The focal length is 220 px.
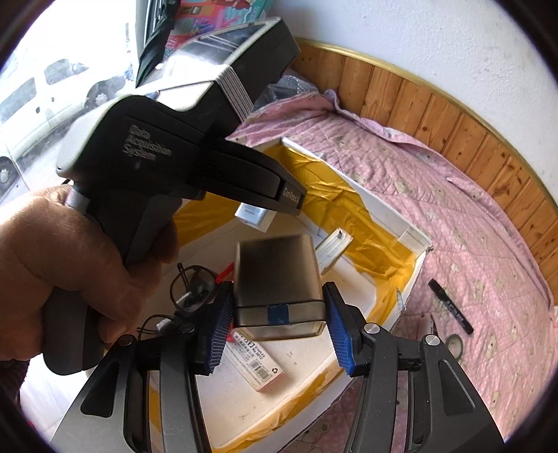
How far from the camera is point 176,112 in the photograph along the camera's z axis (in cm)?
5.0

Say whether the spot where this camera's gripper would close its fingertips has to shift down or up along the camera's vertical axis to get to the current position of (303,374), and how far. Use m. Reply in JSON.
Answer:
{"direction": "down", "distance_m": 0.124}

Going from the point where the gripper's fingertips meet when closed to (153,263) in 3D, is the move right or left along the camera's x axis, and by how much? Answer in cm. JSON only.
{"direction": "left", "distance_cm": 6.3}

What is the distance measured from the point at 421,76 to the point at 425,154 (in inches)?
8.90

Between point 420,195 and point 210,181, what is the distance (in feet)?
1.56

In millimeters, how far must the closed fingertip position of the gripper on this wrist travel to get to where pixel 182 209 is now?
151

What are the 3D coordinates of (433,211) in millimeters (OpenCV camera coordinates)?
(339, -43, 373)

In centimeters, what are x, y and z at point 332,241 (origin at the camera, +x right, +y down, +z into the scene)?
(6.0, 1.1, 22.3)

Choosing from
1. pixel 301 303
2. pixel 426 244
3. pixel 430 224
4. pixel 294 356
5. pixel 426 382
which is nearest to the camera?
pixel 426 382

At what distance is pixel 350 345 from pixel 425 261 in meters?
0.33

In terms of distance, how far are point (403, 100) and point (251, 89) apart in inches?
23.47

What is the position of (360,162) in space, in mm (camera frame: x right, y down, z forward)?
(181, -148, 422)

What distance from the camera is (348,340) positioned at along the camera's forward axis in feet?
0.24

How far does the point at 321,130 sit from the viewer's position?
486mm

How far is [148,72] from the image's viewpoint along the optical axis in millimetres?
353

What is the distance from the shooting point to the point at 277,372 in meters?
0.19

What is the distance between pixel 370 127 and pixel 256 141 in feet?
1.11

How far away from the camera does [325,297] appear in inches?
4.25

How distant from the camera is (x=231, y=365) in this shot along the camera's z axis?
0.657 feet

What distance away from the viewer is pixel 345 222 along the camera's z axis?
0.854 ft

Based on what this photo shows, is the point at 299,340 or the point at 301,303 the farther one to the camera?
the point at 299,340

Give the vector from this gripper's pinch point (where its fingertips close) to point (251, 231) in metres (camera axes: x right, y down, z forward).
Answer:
(-0.037, -0.035, 0.177)

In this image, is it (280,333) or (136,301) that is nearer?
(136,301)

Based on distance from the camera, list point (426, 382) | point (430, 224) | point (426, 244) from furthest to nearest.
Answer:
point (430, 224), point (426, 244), point (426, 382)

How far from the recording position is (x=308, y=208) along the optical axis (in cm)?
29.7

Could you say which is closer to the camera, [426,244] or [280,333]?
[280,333]

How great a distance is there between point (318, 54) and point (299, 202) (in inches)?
26.85
